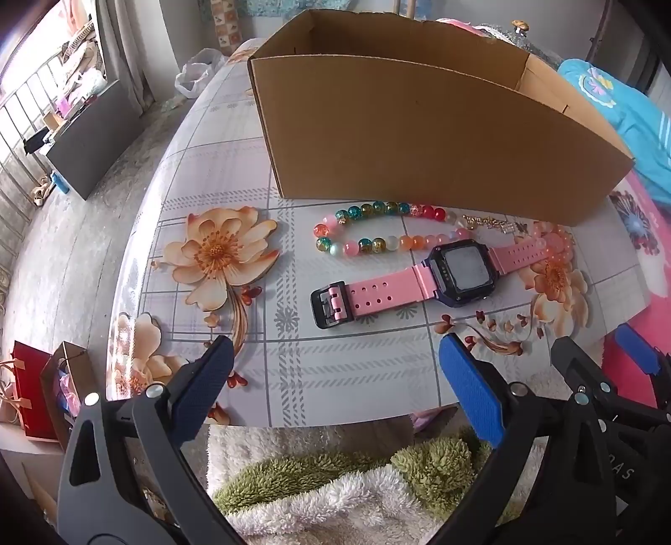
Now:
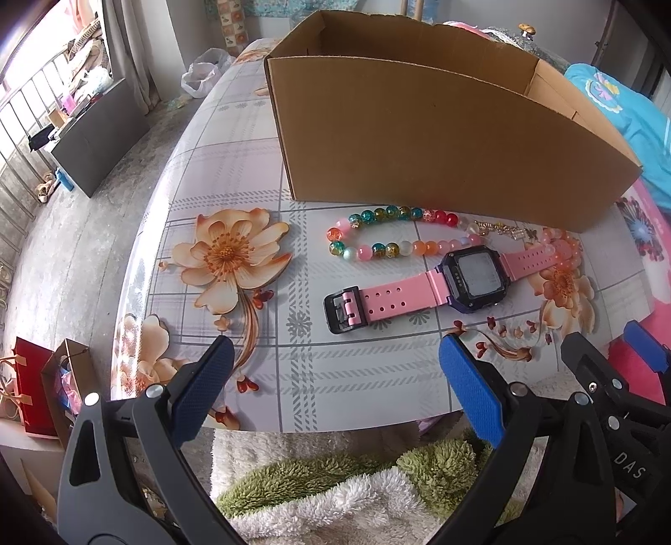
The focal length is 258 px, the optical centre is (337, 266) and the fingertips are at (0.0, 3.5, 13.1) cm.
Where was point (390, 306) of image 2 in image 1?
[376, 301]
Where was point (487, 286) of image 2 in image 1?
[475, 280]
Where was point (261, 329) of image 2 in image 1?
[250, 325]
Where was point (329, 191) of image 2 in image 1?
[317, 189]
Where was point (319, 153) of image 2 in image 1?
[304, 151]
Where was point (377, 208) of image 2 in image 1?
[364, 203]
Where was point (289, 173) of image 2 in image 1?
[276, 172]
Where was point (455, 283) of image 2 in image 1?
[442, 277]
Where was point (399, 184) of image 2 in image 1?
[385, 180]
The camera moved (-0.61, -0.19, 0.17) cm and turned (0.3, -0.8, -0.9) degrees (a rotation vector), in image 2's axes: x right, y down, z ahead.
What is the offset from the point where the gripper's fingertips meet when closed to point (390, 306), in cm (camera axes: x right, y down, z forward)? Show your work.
Same point in image 1: (376, 301)
Lens distortion: small
With the camera's turn undone = (376, 301) rotated by (-0.3, 0.8, 0.9) degrees = (379, 303)
Parallax in x = 379 - 390 = -11 px
Pixels from centre = 379 - 337 = 42 px
Depth = (focal length * move right - pixels from centre * move ahead) / parallax = (258 * (-0.61) - 42 * 0.17) / (-11) = (-157.38 - 7.14) / (-11) = -164.52 / (-11) = 15.0 cm
Right of the camera = (x - centre x) * depth / focal length = (390 - 337) * 15.0 / 258 = 3.1 cm
Down from the camera = (y - centre y) * depth / focal length = (306 - 266) * 15.0 / 258 = 2.3 cm
From the fingertips = (right, down, depth) - fingertips = (3.1, 2.3, 15.0) - (0.0, 3.5, 13.1) = (3.1, -1.2, 1.9) cm
Would closing now pinch that exact spot? no
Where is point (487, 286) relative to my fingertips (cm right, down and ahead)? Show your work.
Same point in image 1: (475, 280)
Lens distortion: too large to triangulate
Depth by eye ~ 14.5 cm
Right of the camera ~ 9.6 cm
Down from the camera ~ 1.3 cm
From the fingertips = (right, down, depth) - fingertips = (9.6, 1.3, 14.5) - (0.0, 3.5, 13.1) = (9.6, -2.2, 1.4) cm
Would closing now pinch that exact spot? no
